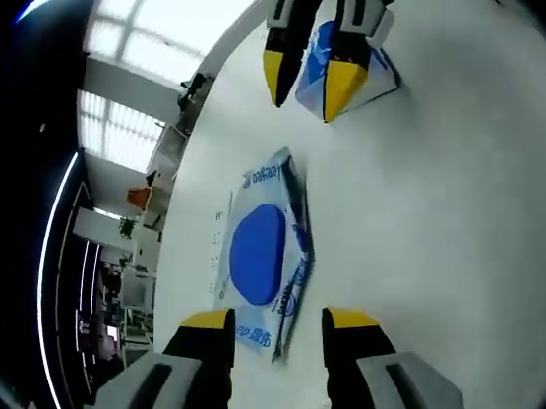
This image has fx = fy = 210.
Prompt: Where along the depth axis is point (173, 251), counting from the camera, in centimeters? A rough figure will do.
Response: Along the camera's viewing axis, point (173, 251) is 57 cm out.

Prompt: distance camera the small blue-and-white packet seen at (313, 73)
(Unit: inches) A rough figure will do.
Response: The small blue-and-white packet seen at (313, 73) lies at roughly 7 in from the camera.

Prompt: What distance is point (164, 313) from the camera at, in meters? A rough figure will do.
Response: The depth of point (164, 313) is 0.52 m.

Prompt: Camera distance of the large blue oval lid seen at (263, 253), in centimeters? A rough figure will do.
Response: In this image, the depth of the large blue oval lid seen at (263, 253) is roughly 21 cm.

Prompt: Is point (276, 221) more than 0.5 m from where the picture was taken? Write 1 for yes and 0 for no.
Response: 0

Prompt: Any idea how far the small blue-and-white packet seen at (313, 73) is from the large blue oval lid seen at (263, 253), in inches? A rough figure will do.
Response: The small blue-and-white packet seen at (313, 73) and the large blue oval lid seen at (263, 253) are 8 in apart.

